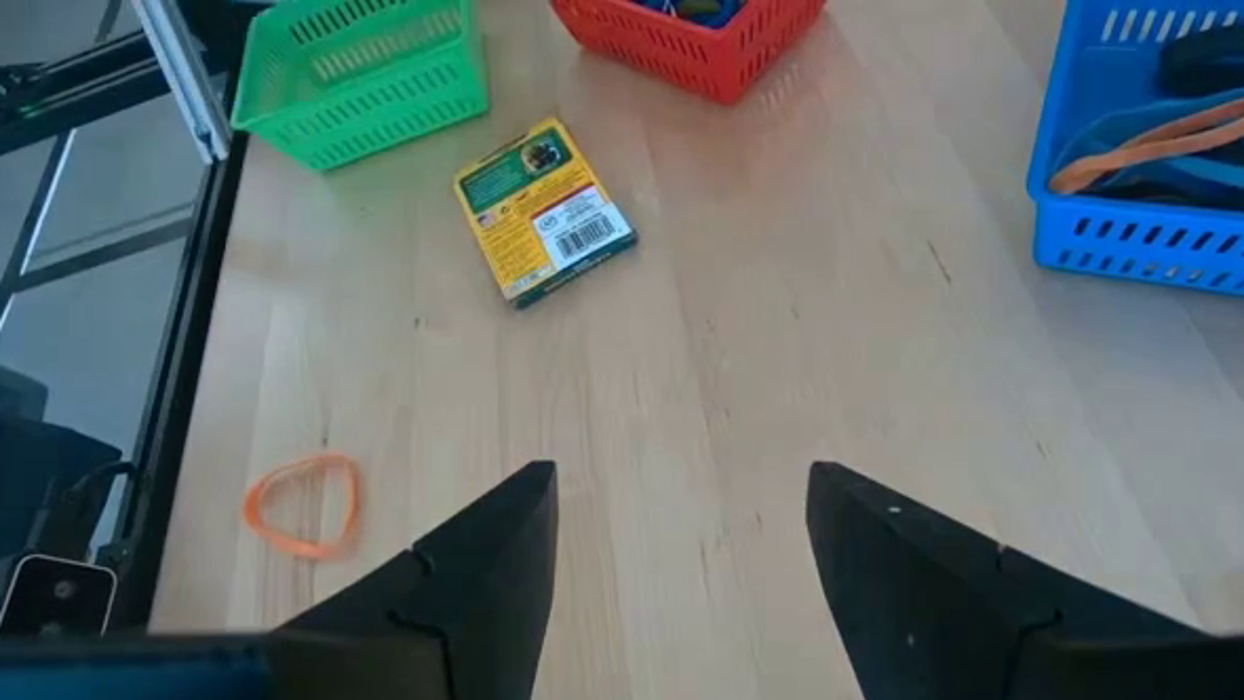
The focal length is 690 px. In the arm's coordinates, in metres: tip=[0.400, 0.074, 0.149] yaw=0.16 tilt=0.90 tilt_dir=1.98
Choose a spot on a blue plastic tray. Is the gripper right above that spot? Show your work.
Blue plastic tray: pixel (1223, 251)
Going straight down, the gripper lands at: (790, 636)
Offset right in the image ≈ 0.159 m
Offset up in the image ≈ 0.113 m
Image right, in the arm's axes = (cos(yaw), sin(yaw)) = (cos(0.16), sin(0.16)) = (0.987, 0.159)
Image up, in the arm's axes = (-sin(yaw), cos(yaw)) = (-0.159, 0.987)
Move = offset right * image right + offset up * image up = 0.159 * (0.987, 0.159) + 0.113 * (-0.159, 0.987) = (0.139, 0.137) m
Goal = tip + move = (0.400, 0.074) + (0.139, 0.137) = (0.539, 0.211) m
Distance to move = sqrt(0.139^2 + 0.137^2) = 0.195 m
Lined up (within 0.02 m)? 0.195 >= 0.02, so no
